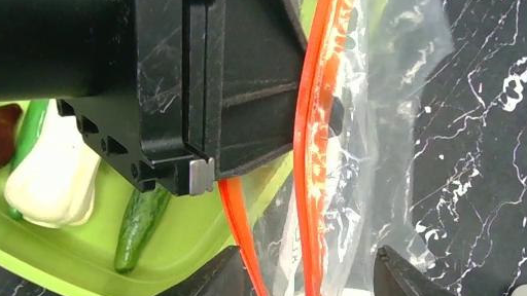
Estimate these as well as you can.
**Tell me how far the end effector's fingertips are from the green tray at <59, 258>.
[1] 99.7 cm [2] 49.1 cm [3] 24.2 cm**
[3] 24.2 cm

